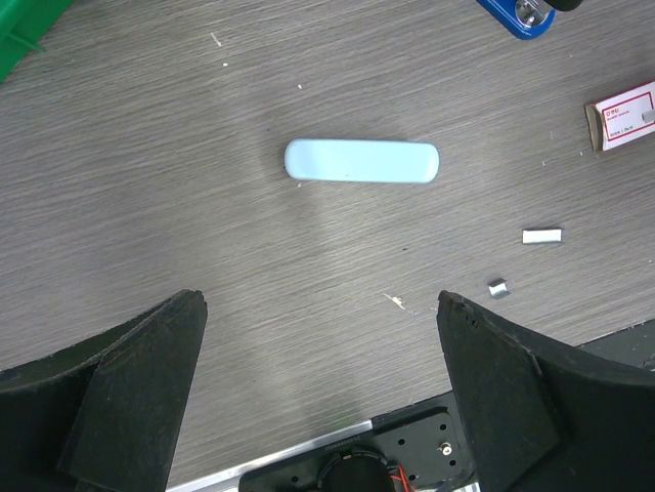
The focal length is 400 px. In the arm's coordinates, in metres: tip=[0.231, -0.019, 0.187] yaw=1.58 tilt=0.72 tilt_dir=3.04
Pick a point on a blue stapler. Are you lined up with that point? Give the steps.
Blue stapler: pixel (526, 19)
Spot straight below the gripper: (299, 236)
Offset right in the picture ≈ 0.173 m
Offset up in the picture ≈ 0.164 m
Picture right, in the arm's axes = (cos(yaw), sin(yaw)) = (cos(1.58), sin(1.58)) = (-0.009, 1.000)
Picture up, in the arm's axes = (-sin(yaw), cos(yaw)) = (-1.000, -0.009)
Move = offset right × picture right + offset up × picture up = 0.173 × (-0.009, 1.000) + 0.164 × (-1.000, -0.009) = (-0.166, 0.172) m
Target = tip + move = (0.231, -0.019) + (-0.166, 0.172) = (0.065, 0.153) m
Distance to move = √((-0.166)² + 0.172²) = 0.239 m
Lined up (within 0.02 m)? 0.239 ≥ 0.02, so no
